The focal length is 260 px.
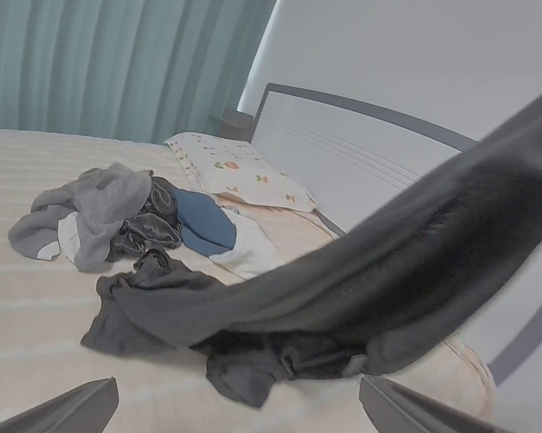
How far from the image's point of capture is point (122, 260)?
1.300ft

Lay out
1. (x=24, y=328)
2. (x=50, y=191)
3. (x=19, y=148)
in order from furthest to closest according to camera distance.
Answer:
1. (x=19, y=148)
2. (x=50, y=191)
3. (x=24, y=328)

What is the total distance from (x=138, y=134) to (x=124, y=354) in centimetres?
146.9

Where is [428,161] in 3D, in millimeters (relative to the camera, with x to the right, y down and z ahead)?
(438, -161, 684)

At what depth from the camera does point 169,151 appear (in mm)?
1143

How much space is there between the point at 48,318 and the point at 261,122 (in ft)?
4.269

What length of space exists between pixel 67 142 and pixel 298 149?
3.094 ft

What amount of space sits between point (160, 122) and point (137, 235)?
1.287 metres

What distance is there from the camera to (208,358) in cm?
28.8

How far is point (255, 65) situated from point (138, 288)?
1.617 meters

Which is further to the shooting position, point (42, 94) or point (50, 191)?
point (42, 94)

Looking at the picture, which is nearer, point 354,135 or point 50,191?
point 50,191

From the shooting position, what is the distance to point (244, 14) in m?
1.397

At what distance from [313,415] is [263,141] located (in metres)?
1.235

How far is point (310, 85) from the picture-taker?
1.124 metres

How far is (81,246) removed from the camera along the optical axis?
0.325 m

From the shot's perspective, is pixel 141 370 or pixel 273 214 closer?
pixel 141 370

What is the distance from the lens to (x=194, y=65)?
1427 mm

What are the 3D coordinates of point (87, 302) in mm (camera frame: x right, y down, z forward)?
(-249, 112, 292)

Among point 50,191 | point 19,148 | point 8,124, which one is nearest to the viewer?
point 50,191

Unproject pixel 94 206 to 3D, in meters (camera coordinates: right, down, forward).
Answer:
(-0.285, -0.023, 0.372)

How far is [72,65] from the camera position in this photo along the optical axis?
3.407ft

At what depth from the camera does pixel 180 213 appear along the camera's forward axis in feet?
1.695
